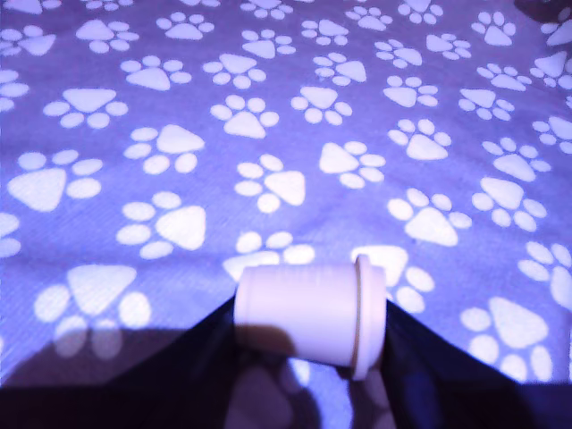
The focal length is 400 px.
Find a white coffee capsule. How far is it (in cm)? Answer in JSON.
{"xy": [299, 308], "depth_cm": 11.1}
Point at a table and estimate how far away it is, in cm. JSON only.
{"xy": [269, 134], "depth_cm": 19.3}
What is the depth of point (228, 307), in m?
0.119
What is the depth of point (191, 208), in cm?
15.8
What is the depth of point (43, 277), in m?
0.129
